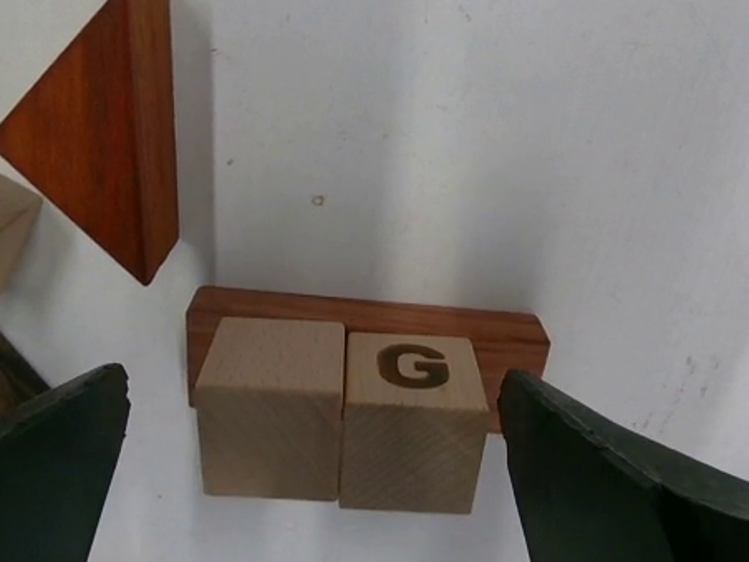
> Suppose a pointer is wrongly resting on the red wedge seen at 105,121 instead of the reddish-brown bar seen at 363,310. To fix it, should it slide right or left in the picture? Answer in JSON.
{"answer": "right"}
> If a sideways scanning beam hits the red wedge seen at 105,121 after the reddish-brown bar seen at 363,310, is it travelling toward the right or left? Answer in JSON.
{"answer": "left"}
